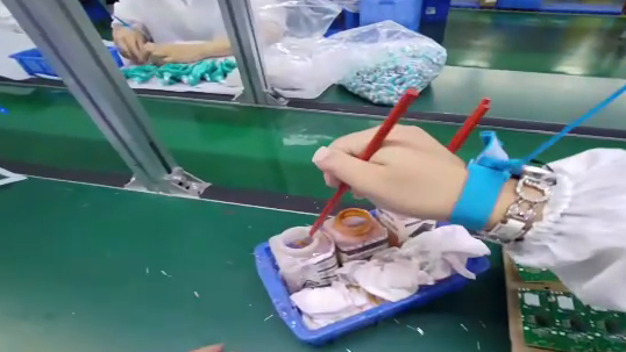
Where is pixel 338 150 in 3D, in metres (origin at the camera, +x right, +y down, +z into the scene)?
(0.017, -0.021, 0.228)

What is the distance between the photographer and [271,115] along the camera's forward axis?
0.815 metres

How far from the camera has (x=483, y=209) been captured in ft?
0.604

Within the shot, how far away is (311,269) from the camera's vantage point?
0.337 m

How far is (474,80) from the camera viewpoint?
284.6cm

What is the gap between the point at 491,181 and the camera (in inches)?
7.35

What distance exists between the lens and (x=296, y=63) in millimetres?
810

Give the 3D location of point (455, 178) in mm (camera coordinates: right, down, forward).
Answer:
(79, 2, 193)

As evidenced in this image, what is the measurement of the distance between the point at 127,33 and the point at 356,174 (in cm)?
105.5

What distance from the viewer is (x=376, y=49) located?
74.5cm

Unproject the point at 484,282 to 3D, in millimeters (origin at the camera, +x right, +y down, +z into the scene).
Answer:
(192, 158, 380)

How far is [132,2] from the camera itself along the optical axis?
118.5 centimetres

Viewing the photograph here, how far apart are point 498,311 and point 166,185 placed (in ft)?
1.550

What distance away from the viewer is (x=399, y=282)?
30.4 cm

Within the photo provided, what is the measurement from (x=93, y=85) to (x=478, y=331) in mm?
512
